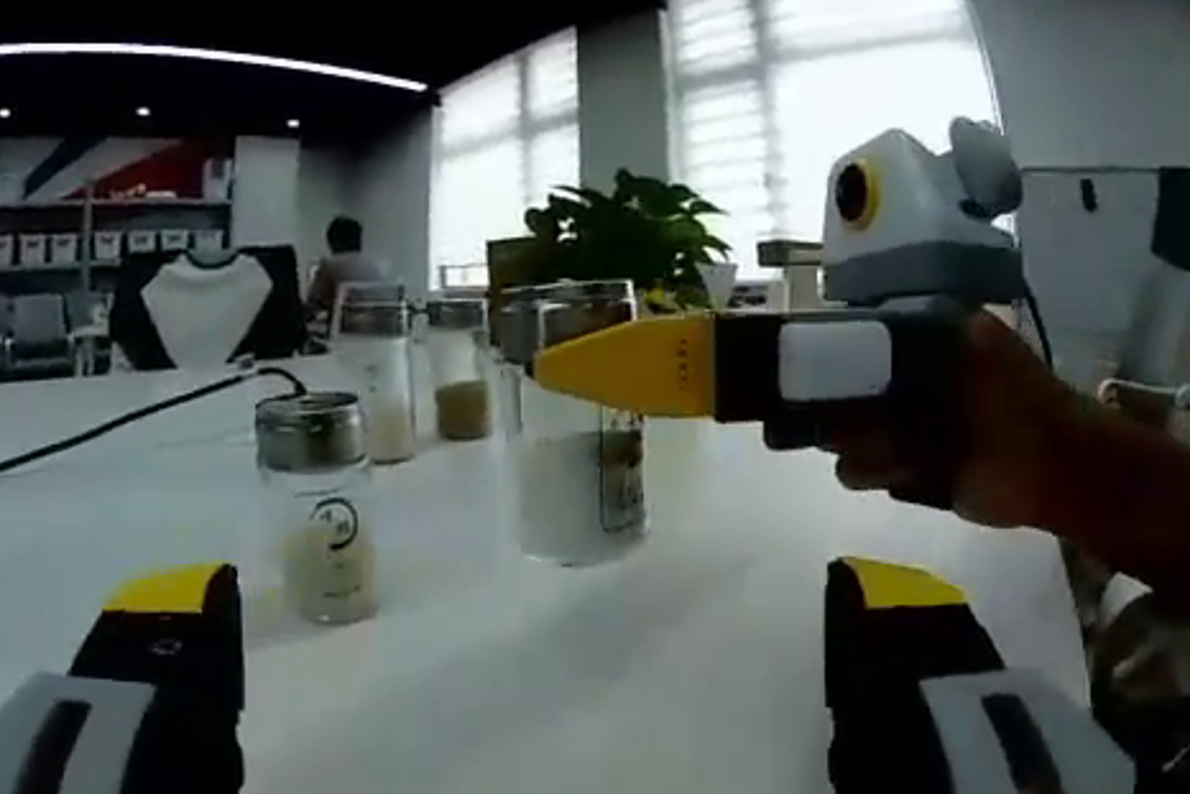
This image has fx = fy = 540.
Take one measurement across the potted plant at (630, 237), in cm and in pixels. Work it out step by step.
Physical size ≈ 37.7 cm
Endpoints: (528, 214), (715, 256)
Size in pixels = √((715 − 528)² + (256 − 214)²) = 192 px
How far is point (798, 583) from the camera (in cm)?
20.2
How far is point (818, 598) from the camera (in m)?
0.186
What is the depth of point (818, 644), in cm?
15.5
